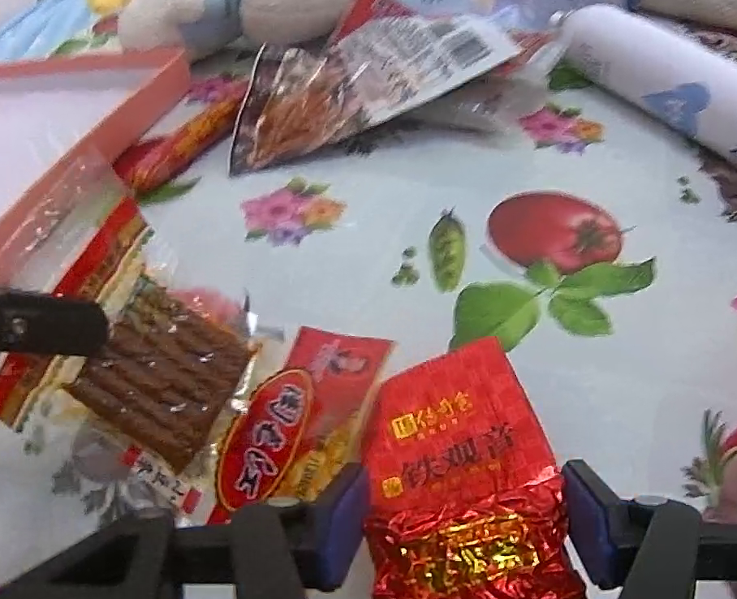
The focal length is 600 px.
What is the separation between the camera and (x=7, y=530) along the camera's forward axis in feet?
0.666

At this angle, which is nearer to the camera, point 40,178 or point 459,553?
point 459,553

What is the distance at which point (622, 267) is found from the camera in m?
0.271

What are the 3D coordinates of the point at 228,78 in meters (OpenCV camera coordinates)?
(-0.117, -0.177, 0.455)

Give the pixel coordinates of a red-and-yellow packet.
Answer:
(290, 422)

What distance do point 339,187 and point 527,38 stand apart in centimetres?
18.1

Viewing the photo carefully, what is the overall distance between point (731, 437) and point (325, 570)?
184 millimetres

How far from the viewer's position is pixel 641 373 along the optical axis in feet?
0.745

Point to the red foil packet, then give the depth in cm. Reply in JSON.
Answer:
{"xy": [464, 479], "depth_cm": 13.8}

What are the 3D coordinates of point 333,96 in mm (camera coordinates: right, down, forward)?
(-25, -128, 367)

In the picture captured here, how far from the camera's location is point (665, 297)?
0.841ft

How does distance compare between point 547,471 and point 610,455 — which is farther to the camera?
point 610,455

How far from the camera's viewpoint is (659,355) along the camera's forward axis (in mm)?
233

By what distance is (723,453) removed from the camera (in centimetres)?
19.6

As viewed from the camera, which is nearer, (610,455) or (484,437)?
(484,437)

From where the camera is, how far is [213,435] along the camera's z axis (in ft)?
0.668

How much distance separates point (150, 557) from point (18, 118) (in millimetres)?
514

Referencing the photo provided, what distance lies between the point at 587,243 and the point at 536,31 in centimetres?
23.3

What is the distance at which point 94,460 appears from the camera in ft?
0.734
